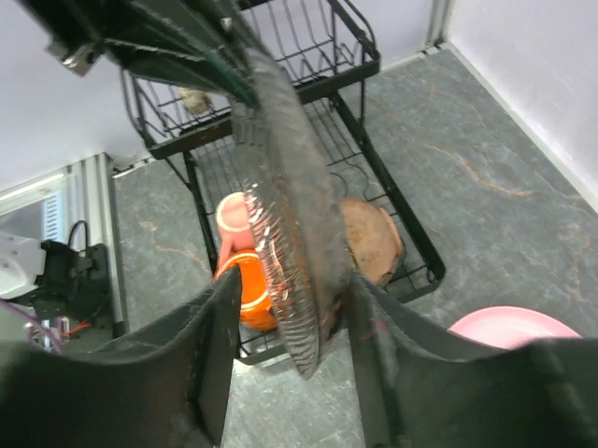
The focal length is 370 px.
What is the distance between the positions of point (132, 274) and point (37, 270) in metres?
0.16

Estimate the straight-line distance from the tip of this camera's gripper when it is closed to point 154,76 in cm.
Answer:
12.0

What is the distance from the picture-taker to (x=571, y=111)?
0.53 metres

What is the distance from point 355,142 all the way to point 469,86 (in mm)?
248

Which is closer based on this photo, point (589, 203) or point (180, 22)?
point (180, 22)

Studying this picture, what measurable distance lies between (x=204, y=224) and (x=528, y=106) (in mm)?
562

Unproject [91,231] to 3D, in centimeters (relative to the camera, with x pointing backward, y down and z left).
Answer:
(-64.6, 1.3, 36.8)

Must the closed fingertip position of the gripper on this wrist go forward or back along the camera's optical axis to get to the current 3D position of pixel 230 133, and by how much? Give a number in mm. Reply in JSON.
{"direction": "forward", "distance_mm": 230}

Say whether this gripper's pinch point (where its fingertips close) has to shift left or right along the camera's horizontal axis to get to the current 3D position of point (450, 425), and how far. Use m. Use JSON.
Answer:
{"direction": "right", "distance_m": 0.025}

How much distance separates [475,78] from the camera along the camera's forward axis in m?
0.67

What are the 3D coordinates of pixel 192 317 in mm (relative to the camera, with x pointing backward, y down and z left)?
(-91, 23, 26)

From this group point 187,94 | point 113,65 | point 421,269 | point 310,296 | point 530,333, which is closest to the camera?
point 310,296

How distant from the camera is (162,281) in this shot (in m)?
0.58

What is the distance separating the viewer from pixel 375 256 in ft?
1.36

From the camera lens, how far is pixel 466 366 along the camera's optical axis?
0.141ft

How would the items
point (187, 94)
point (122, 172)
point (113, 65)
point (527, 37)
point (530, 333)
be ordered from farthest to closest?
point (122, 172) → point (113, 65) → point (527, 37) → point (530, 333) → point (187, 94)

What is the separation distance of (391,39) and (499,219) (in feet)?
1.41

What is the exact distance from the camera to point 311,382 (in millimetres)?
478

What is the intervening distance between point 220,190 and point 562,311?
0.53 metres

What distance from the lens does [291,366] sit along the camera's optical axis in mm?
491

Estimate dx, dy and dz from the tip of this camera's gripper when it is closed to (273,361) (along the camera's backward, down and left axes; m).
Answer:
(-0.349, 0.167, 0.031)

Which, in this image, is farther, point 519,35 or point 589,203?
point 519,35

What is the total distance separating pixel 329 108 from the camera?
674mm

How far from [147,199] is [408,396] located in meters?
0.67

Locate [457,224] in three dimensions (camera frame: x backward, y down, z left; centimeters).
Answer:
(-54.4, 0.0, -23.9)

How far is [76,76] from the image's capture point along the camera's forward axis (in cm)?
59.7
